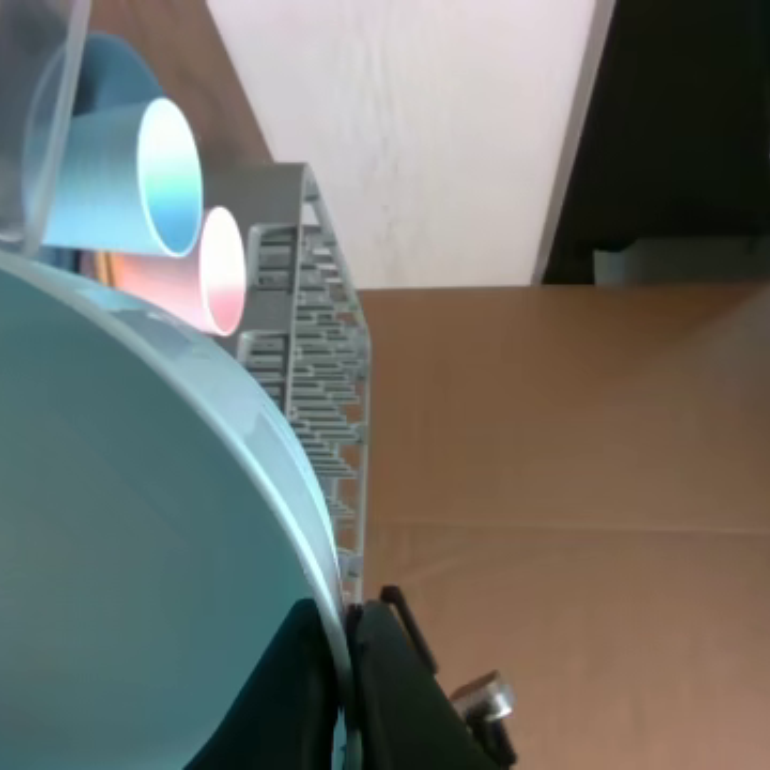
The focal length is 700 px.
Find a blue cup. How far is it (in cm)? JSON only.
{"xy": [127, 193], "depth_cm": 31.6}
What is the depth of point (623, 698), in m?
1.031
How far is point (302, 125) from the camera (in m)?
0.804
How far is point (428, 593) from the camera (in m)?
1.115
